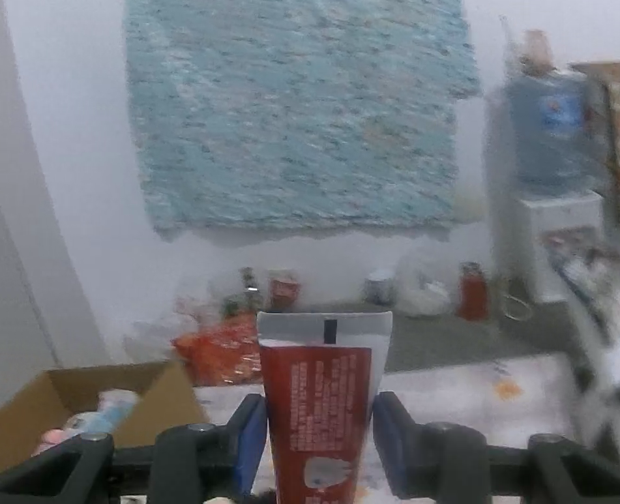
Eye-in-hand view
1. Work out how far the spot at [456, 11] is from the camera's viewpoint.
147.0 cm
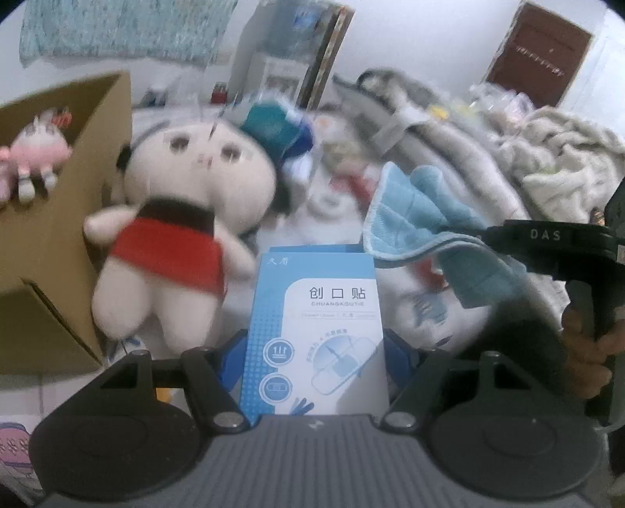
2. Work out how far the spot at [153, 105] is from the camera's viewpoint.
126.4 cm
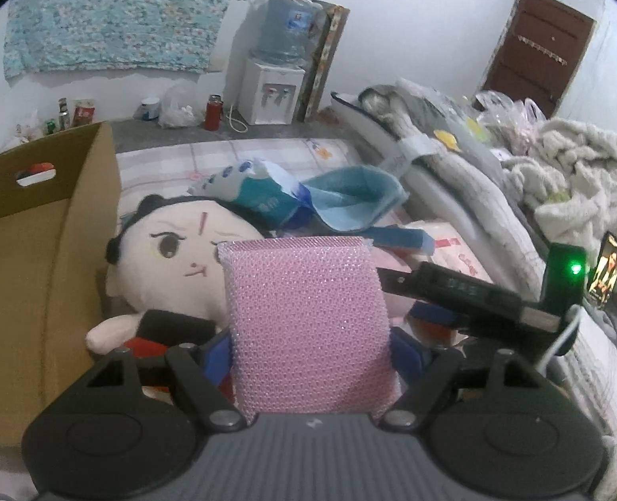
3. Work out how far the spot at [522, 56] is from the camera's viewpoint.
168.8 cm
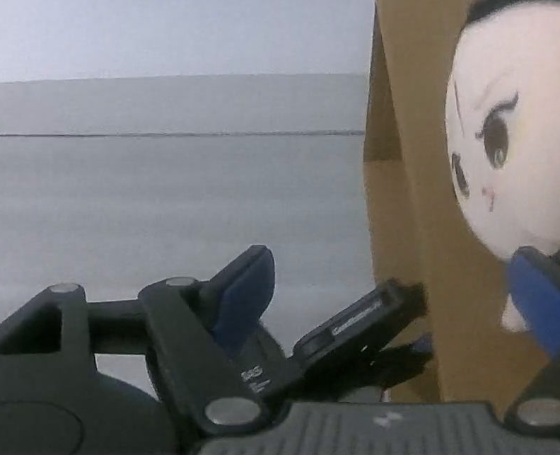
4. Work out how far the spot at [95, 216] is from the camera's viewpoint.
173.6 cm
